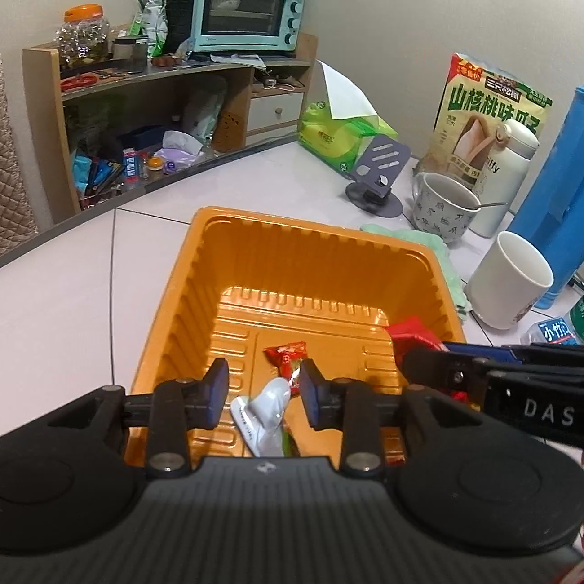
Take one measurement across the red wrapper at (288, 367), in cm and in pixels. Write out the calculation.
Physical size ~ 3.9 cm
Opposite edges: (284, 345), (294, 395)
Apparent size = sqrt((294 - 284)**2 + (395 - 345)**2) = 51 px
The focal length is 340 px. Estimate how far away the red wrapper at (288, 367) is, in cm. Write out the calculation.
Distance = focal length * physical size / apparent size = 340 * 3.9 / 51 = 26.0 cm
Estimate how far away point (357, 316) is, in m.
0.300
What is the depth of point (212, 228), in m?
0.265
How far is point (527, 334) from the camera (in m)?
0.303
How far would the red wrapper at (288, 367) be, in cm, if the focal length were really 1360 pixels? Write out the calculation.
Distance = focal length * physical size / apparent size = 1360 * 3.9 / 51 = 104.0 cm
